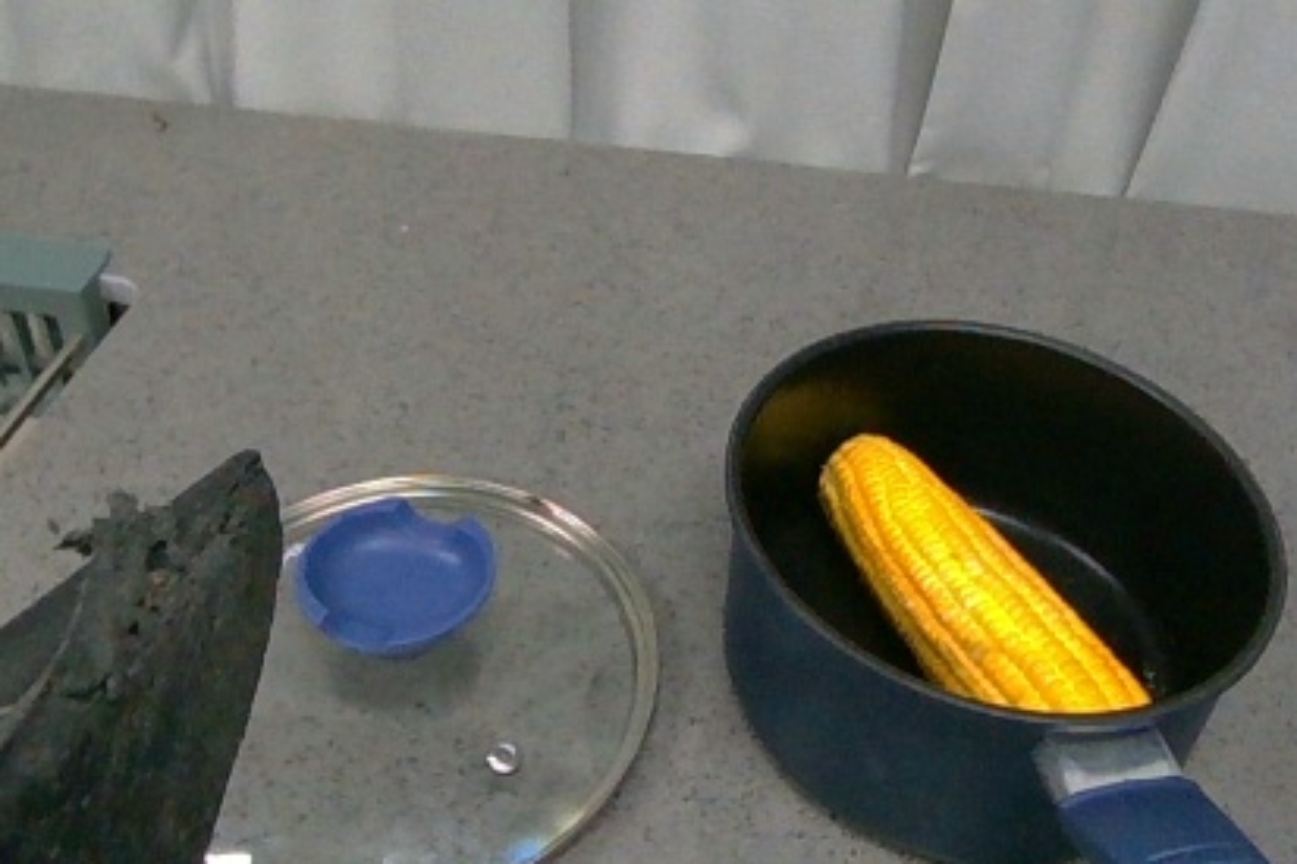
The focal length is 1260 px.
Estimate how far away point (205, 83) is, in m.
0.76
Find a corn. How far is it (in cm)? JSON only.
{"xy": [997, 636], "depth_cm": 36.8}
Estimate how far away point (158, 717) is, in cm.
7.9
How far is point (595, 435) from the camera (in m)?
0.53
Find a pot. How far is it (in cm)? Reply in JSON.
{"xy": [1122, 494], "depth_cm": 44.6}
